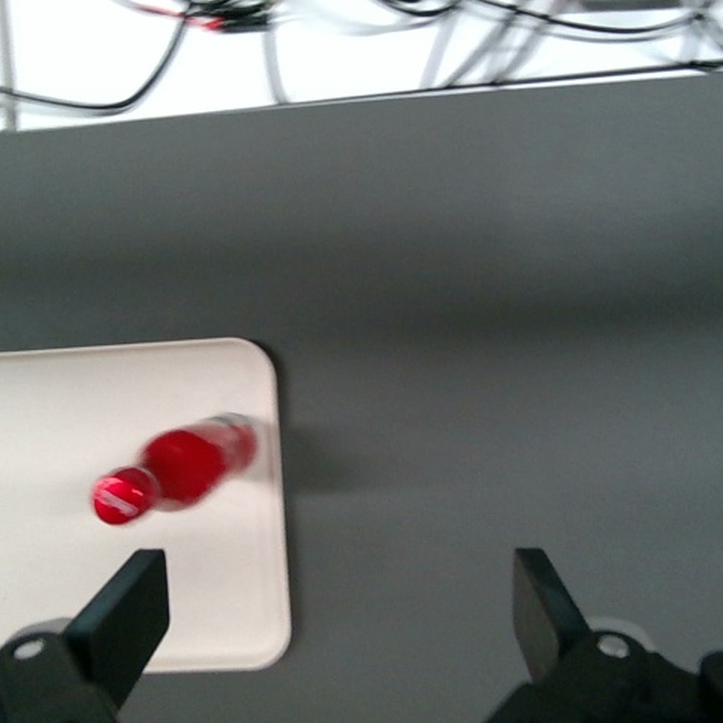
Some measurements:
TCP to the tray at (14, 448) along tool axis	32.5 cm
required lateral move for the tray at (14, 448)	left
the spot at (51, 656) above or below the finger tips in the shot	below
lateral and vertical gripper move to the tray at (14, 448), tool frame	29.0 cm left, 6.4 cm down
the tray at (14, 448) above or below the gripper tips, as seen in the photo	above
